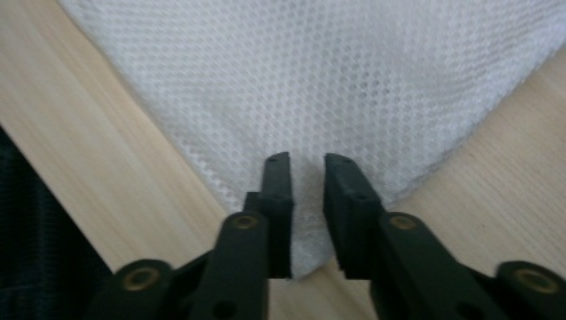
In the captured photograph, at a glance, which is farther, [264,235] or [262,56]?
[262,56]

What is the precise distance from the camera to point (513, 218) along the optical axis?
0.112m

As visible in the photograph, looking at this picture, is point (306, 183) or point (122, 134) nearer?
point (306, 183)

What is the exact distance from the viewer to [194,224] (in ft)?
0.414

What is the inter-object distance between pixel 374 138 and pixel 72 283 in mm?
171

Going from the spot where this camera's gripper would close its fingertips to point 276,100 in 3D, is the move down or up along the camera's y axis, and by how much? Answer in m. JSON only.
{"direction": "up", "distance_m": 0.032}

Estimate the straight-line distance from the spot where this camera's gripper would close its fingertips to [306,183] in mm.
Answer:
10

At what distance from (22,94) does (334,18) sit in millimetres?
154

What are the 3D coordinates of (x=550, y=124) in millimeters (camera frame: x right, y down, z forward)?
(105, -14, 113)

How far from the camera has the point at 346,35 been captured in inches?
4.72

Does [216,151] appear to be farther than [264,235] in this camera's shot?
Yes

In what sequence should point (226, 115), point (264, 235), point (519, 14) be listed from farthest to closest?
point (226, 115)
point (519, 14)
point (264, 235)

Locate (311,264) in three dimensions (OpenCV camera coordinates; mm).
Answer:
(10, 38, 104)

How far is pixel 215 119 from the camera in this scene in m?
0.126

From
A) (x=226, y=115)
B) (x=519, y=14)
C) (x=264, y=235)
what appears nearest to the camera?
(x=264, y=235)

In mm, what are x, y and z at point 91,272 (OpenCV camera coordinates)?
(-105, 62, 159)

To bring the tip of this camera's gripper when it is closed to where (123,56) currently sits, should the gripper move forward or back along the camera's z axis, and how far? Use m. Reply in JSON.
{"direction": "forward", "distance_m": 0.021}

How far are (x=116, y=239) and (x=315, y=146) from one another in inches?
3.93

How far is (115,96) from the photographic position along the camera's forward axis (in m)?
0.136

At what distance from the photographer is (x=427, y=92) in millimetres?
111

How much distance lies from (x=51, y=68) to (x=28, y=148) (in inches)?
1.60

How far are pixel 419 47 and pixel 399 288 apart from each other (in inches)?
3.72

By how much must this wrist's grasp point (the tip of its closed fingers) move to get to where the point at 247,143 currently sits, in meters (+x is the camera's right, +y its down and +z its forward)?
(-0.024, -0.014, 0.012)

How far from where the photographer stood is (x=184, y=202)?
128 millimetres

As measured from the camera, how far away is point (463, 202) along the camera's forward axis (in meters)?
0.114

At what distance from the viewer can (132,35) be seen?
0.134m

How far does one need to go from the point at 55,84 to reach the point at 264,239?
5.63 inches
